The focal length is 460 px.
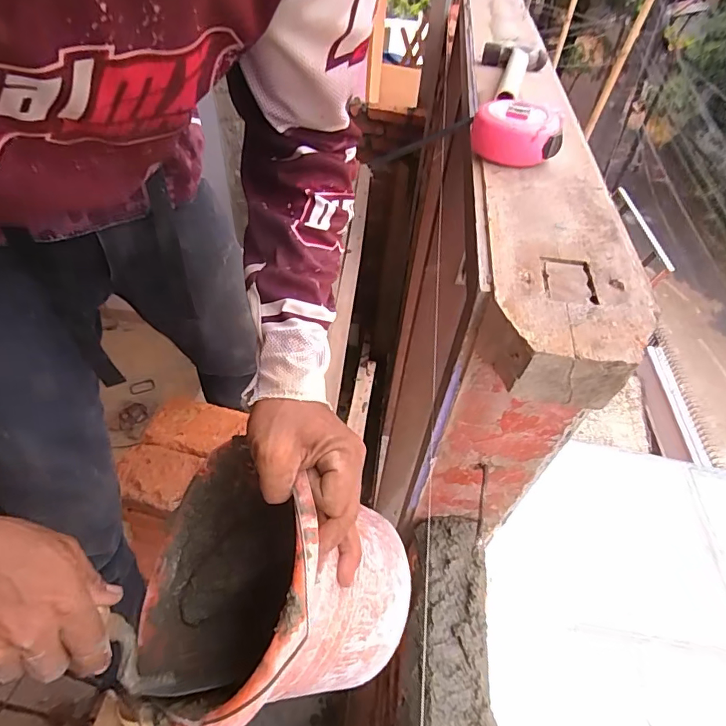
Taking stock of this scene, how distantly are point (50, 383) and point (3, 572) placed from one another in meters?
0.24

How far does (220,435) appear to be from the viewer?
0.82 meters

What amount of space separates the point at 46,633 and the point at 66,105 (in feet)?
1.04

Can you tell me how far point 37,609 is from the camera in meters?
0.29

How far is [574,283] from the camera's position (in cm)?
34.8

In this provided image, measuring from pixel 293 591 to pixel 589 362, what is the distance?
0.23 meters

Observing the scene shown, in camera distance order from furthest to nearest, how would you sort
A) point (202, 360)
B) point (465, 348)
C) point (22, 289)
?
point (202, 360), point (22, 289), point (465, 348)

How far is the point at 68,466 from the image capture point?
0.50 meters

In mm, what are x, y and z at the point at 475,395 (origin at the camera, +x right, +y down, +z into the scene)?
(104, 30, 425)

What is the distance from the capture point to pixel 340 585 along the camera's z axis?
32.5 centimetres

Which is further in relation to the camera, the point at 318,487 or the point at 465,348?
the point at 465,348

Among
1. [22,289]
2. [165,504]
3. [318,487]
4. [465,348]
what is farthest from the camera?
[165,504]

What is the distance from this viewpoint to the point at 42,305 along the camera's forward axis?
0.47 meters

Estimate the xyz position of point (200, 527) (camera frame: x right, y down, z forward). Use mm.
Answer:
(-170, 172, 484)

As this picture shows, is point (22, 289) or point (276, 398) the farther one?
point (22, 289)

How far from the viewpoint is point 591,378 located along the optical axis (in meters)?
0.31

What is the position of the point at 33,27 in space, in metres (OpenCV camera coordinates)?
(-0.146, -0.148, 0.204)

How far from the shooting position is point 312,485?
0.32m

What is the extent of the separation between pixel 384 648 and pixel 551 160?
0.49 m

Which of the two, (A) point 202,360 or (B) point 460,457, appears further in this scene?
(A) point 202,360

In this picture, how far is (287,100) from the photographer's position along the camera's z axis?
1.088 feet

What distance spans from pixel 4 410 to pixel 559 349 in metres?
0.51

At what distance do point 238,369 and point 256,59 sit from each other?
2.045 ft
